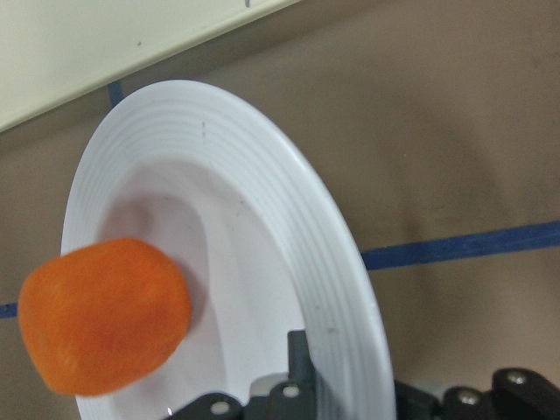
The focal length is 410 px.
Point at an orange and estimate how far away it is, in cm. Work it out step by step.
Pixel: (103, 311)
Edge pixels: (26, 347), (185, 286)
Span in pixels = sqrt((185 - 26)^2 + (347 - 286)^2) = 170 px
Physical span: about 7.9 cm
Distance = focal length * physical span / span in pixels = 410 * 7.9 / 170 = 19.1 cm
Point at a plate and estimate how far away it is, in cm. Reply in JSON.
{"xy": [185, 171], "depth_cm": 17.4}
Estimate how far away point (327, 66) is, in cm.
18.7
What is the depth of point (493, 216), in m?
0.168
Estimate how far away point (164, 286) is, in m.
0.202
